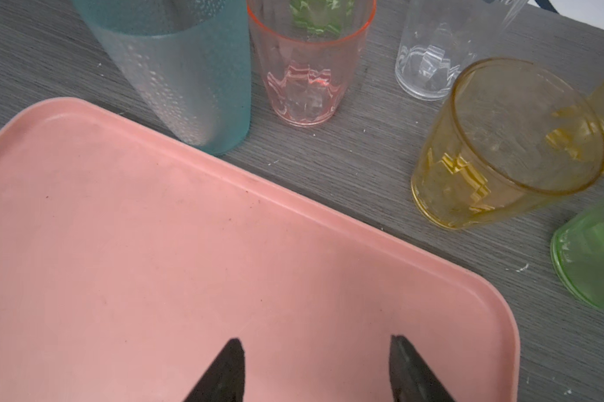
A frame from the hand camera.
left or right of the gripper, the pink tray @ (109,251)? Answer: Left.
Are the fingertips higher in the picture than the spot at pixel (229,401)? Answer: Yes.
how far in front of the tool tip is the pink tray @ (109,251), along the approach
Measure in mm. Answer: 95 millimeters in the pointing direction.
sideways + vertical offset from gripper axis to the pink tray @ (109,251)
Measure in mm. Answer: You'd move 138 millimeters left and 39 millimeters down.
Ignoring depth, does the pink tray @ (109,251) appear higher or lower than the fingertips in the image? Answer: In the image, the pink tray @ (109,251) appears higher than the fingertips.
